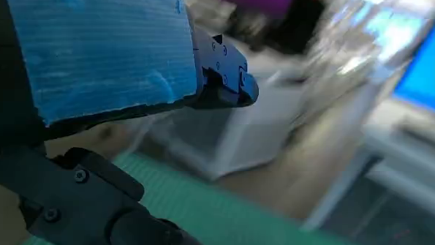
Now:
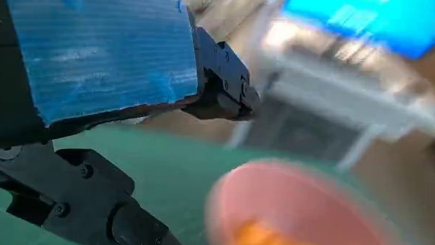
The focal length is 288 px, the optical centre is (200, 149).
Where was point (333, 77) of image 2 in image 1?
out of view
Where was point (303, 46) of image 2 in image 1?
[415, 131]
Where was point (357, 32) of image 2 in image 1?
out of view
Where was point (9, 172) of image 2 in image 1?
on the gripper
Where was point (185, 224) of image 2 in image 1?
out of view
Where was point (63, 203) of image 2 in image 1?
on the gripper
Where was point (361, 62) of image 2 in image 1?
out of view
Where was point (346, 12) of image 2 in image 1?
out of view
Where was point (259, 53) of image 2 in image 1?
[360, 130]
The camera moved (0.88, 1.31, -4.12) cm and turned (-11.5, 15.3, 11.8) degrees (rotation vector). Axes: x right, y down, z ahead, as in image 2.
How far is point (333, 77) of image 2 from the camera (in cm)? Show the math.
Match in image 1: out of view, so can't triangulate
Estimated depth ≈ 108.6 cm
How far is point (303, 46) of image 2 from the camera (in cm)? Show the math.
Match in image 1: (415, 131)
Lens distortion: small
With the camera's turn undone = (415, 131) rotated by (11.5, -15.3, -11.8) degrees = (307, 46)
Shift in x = 307 − 303 = 4 px, too small to triangulate
Estimated depth ≈ 126.3 cm
